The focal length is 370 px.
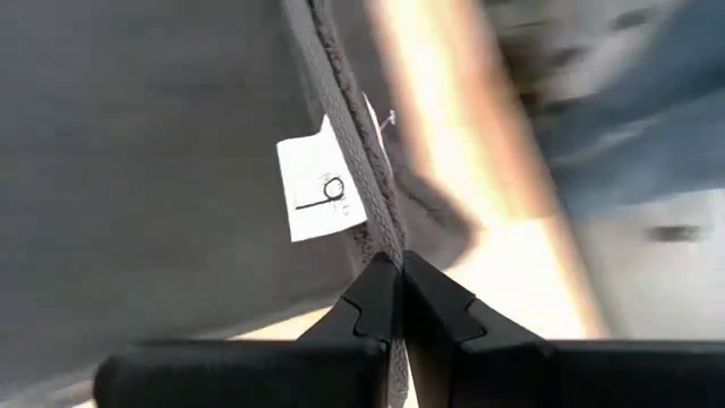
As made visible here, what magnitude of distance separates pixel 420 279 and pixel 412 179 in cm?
22.3

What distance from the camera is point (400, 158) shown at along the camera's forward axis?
0.304 m

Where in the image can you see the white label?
[321,194]

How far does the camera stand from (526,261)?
307 millimetres

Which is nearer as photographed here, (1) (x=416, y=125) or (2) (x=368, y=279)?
(2) (x=368, y=279)

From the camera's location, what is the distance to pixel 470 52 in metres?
0.337

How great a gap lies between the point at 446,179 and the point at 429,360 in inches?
9.75

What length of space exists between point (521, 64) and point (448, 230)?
0.184 metres

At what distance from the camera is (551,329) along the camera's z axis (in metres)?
0.299

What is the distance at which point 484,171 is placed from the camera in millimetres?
317

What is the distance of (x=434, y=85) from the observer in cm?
32.5

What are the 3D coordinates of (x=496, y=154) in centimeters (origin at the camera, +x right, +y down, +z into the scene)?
(11.5, -4.7, 32.2)

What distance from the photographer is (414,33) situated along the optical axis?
332 millimetres

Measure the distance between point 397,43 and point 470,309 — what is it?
0.305m

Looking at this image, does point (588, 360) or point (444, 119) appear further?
point (444, 119)

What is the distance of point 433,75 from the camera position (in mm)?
326

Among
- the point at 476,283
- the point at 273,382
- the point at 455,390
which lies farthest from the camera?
the point at 476,283

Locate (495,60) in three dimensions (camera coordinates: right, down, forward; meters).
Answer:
(0.122, -0.138, 0.341)
